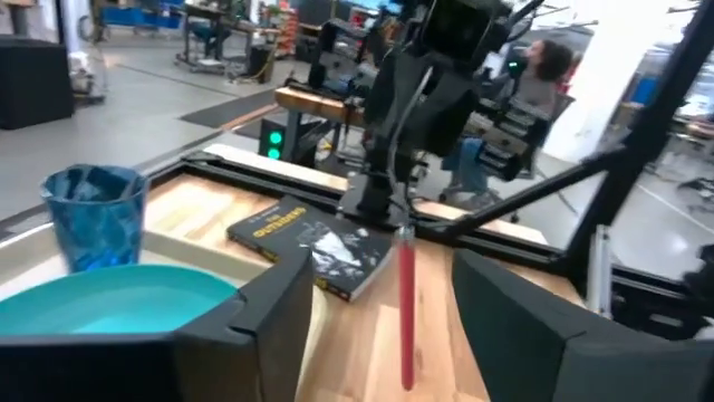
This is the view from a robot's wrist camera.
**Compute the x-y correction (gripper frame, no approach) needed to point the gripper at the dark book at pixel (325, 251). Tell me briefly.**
Shift 61 mm to the left and 185 mm down.

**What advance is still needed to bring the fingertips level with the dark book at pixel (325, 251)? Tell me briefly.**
Looks like 367 mm.

